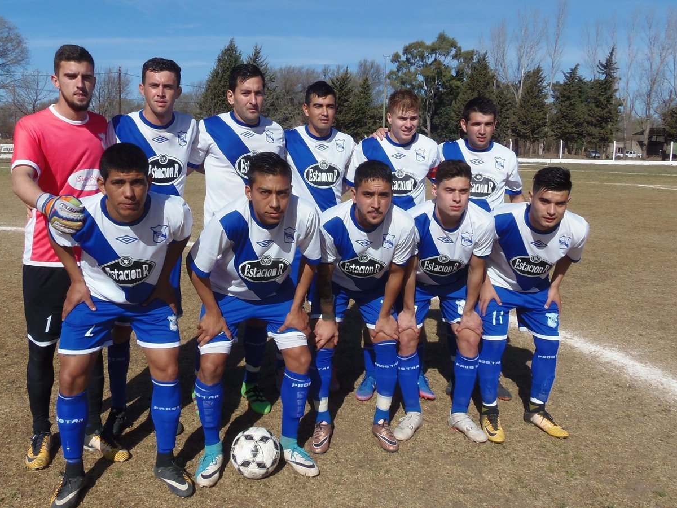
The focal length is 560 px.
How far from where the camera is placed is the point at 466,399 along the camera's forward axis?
3925 mm

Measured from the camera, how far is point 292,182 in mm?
4502

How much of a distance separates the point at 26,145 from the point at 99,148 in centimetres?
42

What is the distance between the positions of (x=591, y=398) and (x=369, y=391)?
65.7 inches

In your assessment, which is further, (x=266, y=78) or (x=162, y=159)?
(x=266, y=78)

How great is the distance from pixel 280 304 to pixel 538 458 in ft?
6.13

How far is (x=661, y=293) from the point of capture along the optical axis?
6964 mm

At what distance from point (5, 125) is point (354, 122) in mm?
44473

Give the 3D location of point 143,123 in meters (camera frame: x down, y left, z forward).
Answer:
(-0.92, 1.38, 3.92)

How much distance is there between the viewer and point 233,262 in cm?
337

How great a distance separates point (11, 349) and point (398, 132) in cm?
387

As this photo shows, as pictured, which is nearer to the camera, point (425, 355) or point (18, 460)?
point (18, 460)

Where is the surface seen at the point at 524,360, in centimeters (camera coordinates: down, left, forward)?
(98, -171, 523)

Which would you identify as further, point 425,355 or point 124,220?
point 425,355

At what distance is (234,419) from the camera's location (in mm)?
3967

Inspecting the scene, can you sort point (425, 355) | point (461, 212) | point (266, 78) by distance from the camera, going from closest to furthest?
point (461, 212) → point (425, 355) → point (266, 78)

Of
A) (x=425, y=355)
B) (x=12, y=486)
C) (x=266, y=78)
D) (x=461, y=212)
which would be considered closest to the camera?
(x=12, y=486)

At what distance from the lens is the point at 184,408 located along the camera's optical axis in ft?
13.4

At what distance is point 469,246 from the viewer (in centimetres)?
387

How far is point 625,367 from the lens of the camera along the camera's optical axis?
4.86 m

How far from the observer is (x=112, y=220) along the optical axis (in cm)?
303

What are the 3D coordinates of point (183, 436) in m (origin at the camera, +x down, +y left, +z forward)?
(1.20, 1.03, 3.68)

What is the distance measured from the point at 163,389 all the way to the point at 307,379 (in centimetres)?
84
